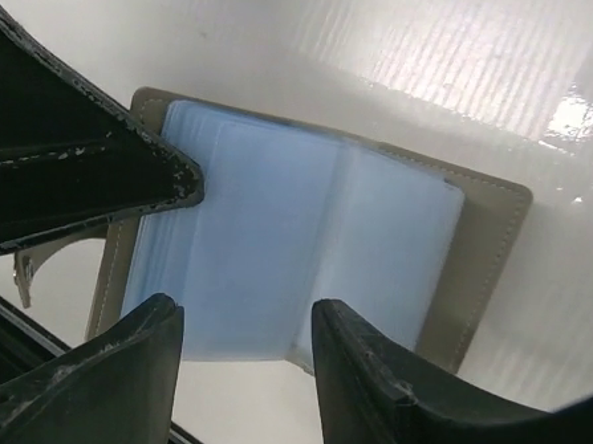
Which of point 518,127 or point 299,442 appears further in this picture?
point 299,442

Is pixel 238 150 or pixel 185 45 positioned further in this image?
pixel 185 45

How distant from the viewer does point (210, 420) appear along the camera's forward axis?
0.28 meters

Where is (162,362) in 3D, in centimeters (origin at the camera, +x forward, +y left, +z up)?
(12.0, 3.1, -3.4)

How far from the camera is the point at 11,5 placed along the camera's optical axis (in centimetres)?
31.2

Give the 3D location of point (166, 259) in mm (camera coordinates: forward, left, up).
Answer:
(173, 43, -13)

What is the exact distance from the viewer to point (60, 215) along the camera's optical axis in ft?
0.48

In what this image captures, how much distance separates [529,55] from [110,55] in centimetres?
21.3

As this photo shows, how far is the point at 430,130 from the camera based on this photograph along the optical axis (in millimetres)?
230

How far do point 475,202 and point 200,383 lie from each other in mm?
182

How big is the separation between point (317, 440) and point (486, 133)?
0.17 metres

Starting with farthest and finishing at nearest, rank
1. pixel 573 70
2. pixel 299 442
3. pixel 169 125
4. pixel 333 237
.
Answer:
pixel 299 442, pixel 573 70, pixel 333 237, pixel 169 125

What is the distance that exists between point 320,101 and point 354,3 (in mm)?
45

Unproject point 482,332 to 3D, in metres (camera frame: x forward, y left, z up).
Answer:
(0.229, -0.083, -0.049)

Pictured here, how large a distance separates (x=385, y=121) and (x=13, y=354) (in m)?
0.28

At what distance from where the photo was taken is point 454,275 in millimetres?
178

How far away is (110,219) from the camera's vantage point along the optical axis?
0.506 ft

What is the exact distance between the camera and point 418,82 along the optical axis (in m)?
0.23

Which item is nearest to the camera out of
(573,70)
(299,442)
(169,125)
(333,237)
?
(169,125)

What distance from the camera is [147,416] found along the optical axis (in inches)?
4.06

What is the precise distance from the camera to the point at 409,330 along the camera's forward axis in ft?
0.57

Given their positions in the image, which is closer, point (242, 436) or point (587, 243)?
point (587, 243)

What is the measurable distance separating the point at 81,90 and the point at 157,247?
5.7cm
